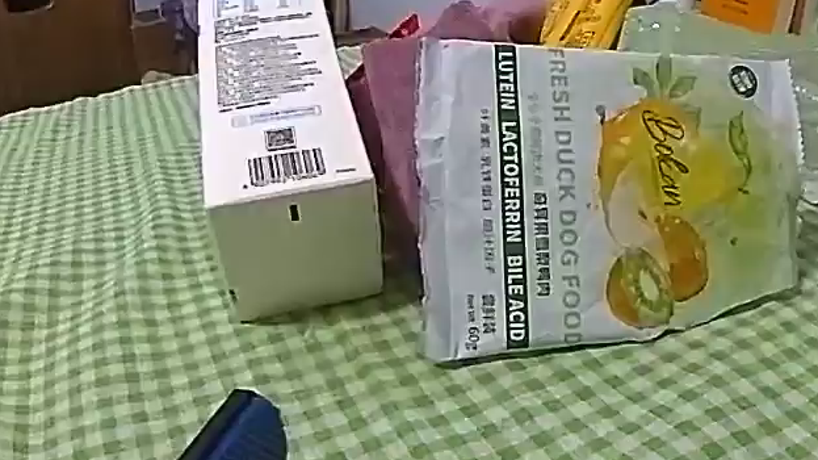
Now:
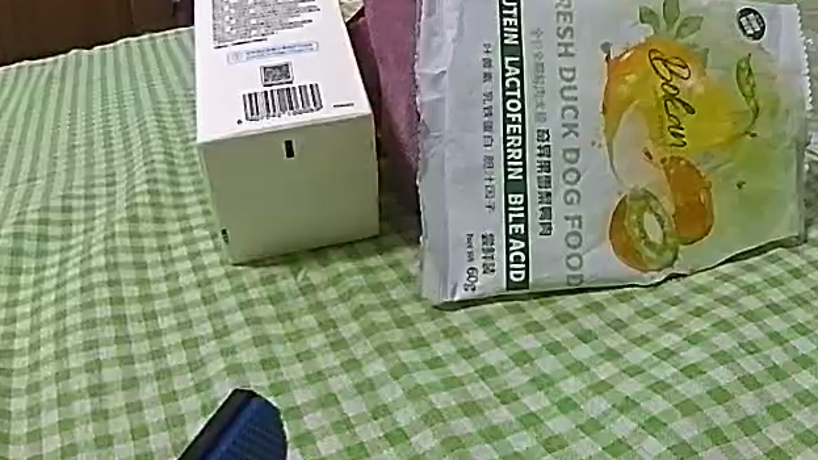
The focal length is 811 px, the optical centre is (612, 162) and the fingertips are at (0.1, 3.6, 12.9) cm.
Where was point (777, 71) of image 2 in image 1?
[770, 128]
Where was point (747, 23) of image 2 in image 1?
[740, 80]
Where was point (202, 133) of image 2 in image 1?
[209, 196]
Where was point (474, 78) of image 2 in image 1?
[473, 143]
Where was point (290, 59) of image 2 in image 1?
[293, 123]
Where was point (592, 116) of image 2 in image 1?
[588, 178]
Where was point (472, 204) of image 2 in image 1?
[472, 266]
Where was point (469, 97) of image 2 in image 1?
[468, 162]
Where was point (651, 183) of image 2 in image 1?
[647, 242]
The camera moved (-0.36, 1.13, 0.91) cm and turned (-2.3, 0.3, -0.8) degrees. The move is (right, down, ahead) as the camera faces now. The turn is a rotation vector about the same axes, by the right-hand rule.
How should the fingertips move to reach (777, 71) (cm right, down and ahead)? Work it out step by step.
Same point in image 1: (770, 128)
Lens distortion: small
Without the rotation = (770, 128) rotated by (2.3, -0.3, 0.8) degrees = (767, 98)
Parallax in y = 98 − 71 = 27 px
Pixels from centre = 98 − 162 = -64 px
Depth = (focal length × move down − pixels from centre × move ahead) ÷ parallax = (811 × 1.13 − (-64) × 0.91) ÷ 27 = (916.43 − (-58.24)) ÷ 27 = 974.67 ÷ 27 = 36.1 cm
Right of the camera ≈ 7.5 cm
Down from the camera ≈ -4.1 cm
Offset = (right, down, depth) − fingertips = (7.5, -4.1, 36.1) − (0.1, 3.6, 12.9) = (7.4, -7.7, 23.2) cm
Between the fingers? no
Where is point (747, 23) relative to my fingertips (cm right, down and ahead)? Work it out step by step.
Same point in image 1: (740, 80)
Lens distortion: too large to triangulate
Depth by eye ≈ 35.8 cm
Right of the camera ≈ 6.1 cm
Down from the camera ≈ -6.3 cm
Offset = (right, down, depth) − fingertips = (6.1, -6.3, 35.8) − (0.1, 3.6, 12.9) = (6.0, -9.9, 22.9) cm
Between the fingers? no
